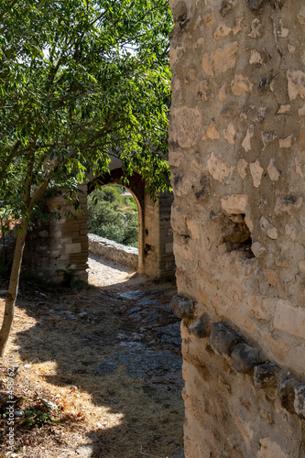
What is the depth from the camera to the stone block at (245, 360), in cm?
167.9
